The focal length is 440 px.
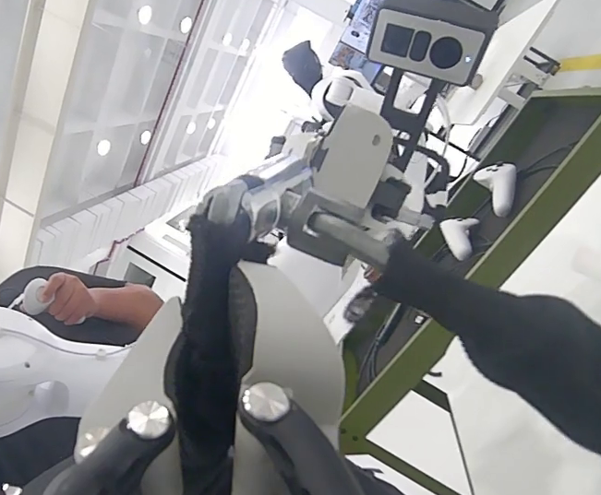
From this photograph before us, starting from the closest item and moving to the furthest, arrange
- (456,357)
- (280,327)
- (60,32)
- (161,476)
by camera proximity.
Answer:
(161,476), (280,327), (456,357), (60,32)

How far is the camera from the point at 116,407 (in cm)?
8.3

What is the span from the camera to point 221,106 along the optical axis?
22.464 feet

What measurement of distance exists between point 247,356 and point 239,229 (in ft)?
0.11

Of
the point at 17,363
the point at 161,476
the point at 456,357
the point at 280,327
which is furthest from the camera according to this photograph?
the point at 456,357

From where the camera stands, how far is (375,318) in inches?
42.54

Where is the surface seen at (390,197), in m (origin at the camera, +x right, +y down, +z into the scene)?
(0.049, -0.026, 0.263)

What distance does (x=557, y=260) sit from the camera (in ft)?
1.70

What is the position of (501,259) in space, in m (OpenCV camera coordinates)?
(0.283, 0.021, 0.694)

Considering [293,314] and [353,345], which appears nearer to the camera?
[293,314]

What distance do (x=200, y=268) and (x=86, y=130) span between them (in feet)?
18.72

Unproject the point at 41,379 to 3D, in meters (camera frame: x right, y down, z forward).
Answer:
(-0.275, 0.140, 0.421)

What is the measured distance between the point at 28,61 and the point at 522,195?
4.57m

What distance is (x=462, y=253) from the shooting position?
89.7 cm

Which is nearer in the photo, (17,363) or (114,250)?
(17,363)

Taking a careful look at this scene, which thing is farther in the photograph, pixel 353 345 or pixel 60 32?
pixel 60 32

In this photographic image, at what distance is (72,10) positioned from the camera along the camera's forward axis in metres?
3.92

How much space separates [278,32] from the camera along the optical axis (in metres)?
6.79

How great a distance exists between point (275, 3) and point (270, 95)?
1244mm

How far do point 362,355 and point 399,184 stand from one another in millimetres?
853

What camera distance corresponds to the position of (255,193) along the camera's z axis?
117 mm

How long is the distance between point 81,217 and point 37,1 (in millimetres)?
2401

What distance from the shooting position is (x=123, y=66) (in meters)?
5.26
